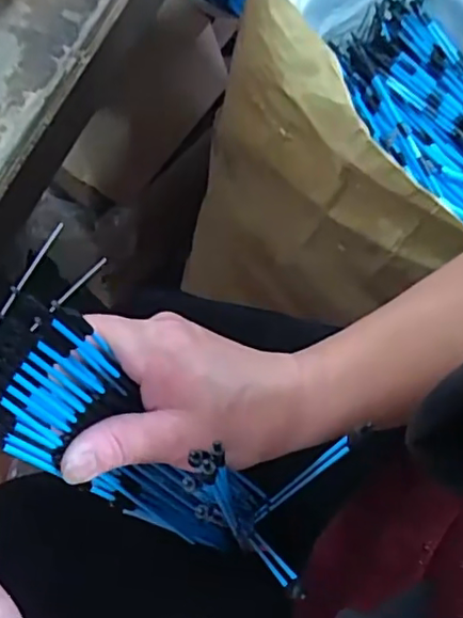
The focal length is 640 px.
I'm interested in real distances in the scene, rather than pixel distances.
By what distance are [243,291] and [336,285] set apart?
13.5 centimetres

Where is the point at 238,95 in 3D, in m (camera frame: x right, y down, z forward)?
(0.001, -0.148, 0.505)

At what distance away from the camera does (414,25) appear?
0.74m

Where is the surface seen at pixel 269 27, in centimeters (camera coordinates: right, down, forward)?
(1.9, -16.4, 43.1)

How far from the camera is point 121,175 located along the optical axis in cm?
92.3

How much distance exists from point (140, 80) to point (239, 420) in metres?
0.69

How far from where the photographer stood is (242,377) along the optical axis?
0.870 feet

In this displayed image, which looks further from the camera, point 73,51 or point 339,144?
point 339,144

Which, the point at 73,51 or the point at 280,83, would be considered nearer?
the point at 73,51

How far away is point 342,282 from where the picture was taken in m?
0.57

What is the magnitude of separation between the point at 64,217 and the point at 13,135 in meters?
0.62

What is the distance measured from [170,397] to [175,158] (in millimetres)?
747

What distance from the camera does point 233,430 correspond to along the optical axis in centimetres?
26.1

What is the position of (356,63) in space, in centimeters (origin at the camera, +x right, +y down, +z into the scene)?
(12.2, -24.0, 73.3)

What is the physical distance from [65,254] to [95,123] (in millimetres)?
192

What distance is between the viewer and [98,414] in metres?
0.26

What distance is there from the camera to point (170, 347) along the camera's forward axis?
25.5 centimetres

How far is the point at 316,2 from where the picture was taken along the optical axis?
656 millimetres

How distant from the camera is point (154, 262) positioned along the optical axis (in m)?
1.04

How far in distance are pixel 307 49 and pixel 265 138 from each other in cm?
8.6
